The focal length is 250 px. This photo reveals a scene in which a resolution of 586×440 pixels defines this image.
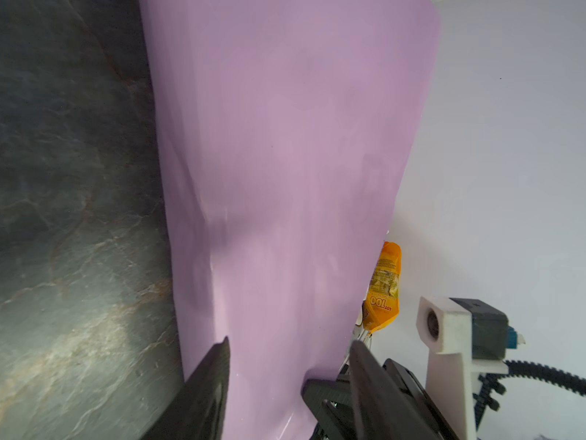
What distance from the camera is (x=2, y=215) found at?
0.084 m

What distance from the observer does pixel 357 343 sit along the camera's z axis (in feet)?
0.300

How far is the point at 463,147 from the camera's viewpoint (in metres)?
0.543

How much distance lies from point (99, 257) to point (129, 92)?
0.239 feet

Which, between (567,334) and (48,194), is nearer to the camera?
(48,194)

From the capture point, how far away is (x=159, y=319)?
14.2 centimetres

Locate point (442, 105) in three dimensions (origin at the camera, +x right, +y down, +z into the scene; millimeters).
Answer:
(323, -231, 545)

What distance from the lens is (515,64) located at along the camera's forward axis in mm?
484

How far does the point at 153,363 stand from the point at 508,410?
797 mm

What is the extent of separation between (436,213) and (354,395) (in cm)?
58.9

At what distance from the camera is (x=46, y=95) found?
8.9 cm

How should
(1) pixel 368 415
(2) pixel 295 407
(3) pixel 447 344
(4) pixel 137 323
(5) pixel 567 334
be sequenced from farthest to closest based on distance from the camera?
(5) pixel 567 334
(2) pixel 295 407
(3) pixel 447 344
(4) pixel 137 323
(1) pixel 368 415

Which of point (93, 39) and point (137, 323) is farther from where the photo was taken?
point (137, 323)

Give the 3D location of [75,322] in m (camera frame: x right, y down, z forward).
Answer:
(-0.097, 0.042, 0.106)

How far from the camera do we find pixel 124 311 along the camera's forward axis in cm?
12.4

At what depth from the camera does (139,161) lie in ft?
0.393

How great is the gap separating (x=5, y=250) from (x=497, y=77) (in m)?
0.709

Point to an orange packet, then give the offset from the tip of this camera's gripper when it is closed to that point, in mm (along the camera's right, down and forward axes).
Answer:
[382, 290], offset (187, 85, 422)
